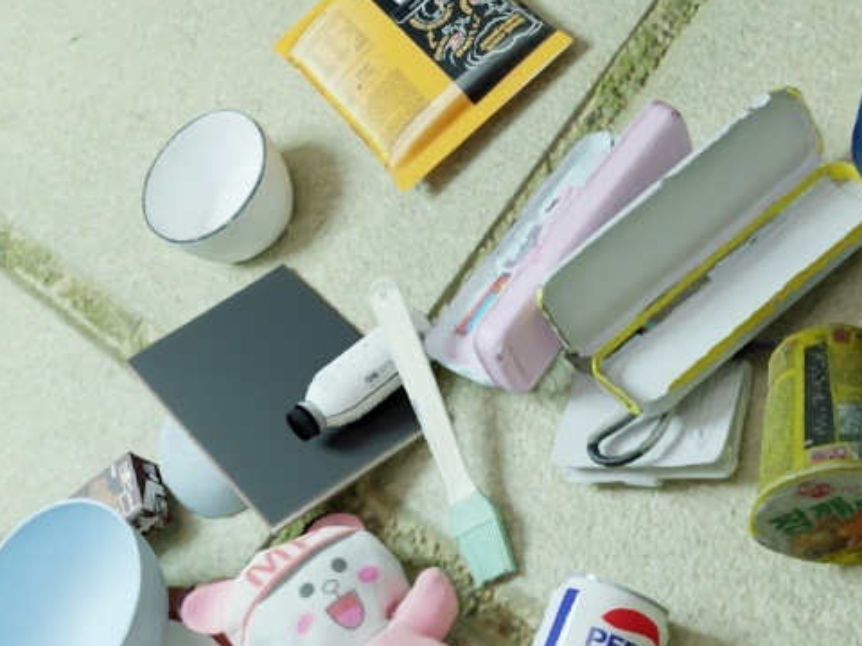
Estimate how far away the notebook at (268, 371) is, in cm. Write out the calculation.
Edges: (212, 306), (336, 493)
Actual size across the view ~ 15.6 cm
Size in the image = sqrt((336 - 212)**2 + (493 - 306)**2) = 224 px
Focal length ~ 1650 px
Depth = focal length * actual size / size in the image = 1650 * 15.6 / 224 = 114.9 cm
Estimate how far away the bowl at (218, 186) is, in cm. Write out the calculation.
Edges: (219, 110), (219, 263)
Actual size across the view ~ 11.7 cm
Size in the image = 263 - 110 = 153 px
Depth = focal length * actual size / size in the image = 1650 * 11.7 / 153 = 126.2 cm
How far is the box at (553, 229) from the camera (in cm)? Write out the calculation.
Edges: (673, 107), (460, 375)
Actual size across the view ~ 21.9 cm
Size in the image = sqrt((673 - 460)**2 + (375 - 107)**2) = 342 px
Depth = focal length * actual size / size in the image = 1650 * 21.9 / 342 = 105.7 cm
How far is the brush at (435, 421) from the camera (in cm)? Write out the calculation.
Edges: (374, 283), (499, 580)
Actual size across the view ~ 20.7 cm
Size in the image = sqrt((499 - 374)**2 + (580 - 283)**2) = 322 px
Depth = focal length * actual size / size in the image = 1650 * 20.7 / 322 = 106.1 cm
